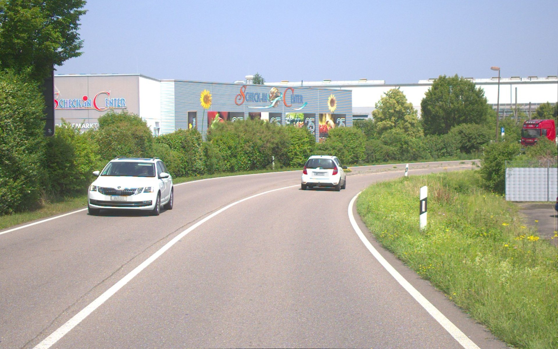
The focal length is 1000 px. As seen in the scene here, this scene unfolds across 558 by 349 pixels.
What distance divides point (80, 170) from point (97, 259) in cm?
1662

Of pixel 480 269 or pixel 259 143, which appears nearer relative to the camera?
pixel 480 269

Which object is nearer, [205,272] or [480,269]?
[480,269]

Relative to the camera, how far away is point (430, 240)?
16.0 metres

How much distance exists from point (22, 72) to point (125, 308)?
15.6m

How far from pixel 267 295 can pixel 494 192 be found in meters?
50.5

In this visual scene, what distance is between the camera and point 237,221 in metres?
23.7

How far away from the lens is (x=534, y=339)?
26.3 feet

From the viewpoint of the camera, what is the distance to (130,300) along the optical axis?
10809 millimetres

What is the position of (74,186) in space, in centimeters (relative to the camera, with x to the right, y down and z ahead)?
(-645, 51, 3169)

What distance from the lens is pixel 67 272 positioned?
44.7ft

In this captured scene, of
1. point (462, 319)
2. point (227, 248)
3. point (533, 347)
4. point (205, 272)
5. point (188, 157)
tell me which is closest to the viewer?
point (533, 347)

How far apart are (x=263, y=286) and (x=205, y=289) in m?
0.75

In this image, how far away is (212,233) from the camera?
19.8m

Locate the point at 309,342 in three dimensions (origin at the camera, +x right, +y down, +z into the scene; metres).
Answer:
(0.28, 1.45, 8.49)

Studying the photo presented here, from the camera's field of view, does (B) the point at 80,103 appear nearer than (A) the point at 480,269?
No

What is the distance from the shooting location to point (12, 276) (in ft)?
42.1

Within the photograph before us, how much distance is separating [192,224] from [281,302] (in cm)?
1173

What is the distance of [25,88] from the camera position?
24.1 meters

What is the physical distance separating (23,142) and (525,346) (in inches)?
699

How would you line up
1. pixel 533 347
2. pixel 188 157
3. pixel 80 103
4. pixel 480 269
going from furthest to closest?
pixel 80 103
pixel 188 157
pixel 480 269
pixel 533 347

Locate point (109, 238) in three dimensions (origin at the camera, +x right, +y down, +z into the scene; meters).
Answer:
(-3.14, 1.26, 18.68)

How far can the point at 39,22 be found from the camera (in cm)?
2438
